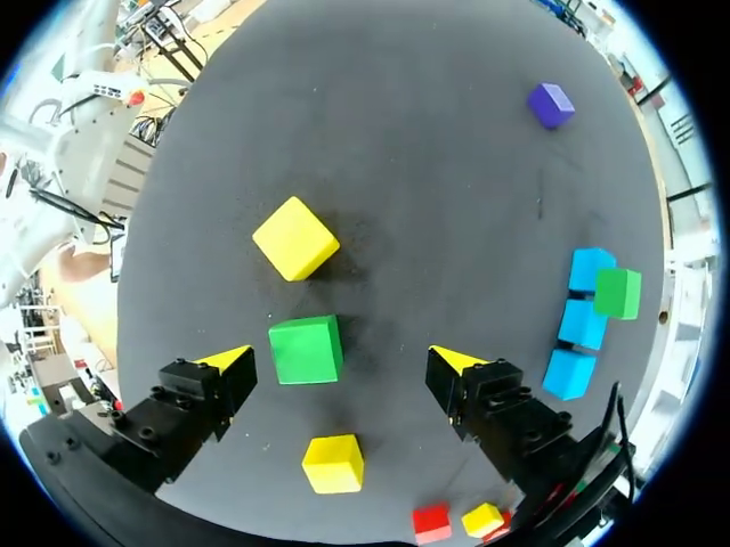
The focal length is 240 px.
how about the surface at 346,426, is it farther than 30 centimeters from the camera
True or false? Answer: false
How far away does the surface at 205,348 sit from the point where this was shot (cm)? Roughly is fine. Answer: Roughly 14 centimeters from the viewpoint.
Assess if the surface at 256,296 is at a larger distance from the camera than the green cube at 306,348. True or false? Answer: true
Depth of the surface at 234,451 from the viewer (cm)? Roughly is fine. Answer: Roughly 14 centimeters from the viewpoint.
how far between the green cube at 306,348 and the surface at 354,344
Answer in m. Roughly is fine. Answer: That's roughly 0.04 meters.
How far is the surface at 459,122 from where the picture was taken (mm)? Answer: Close to 133 millimeters.
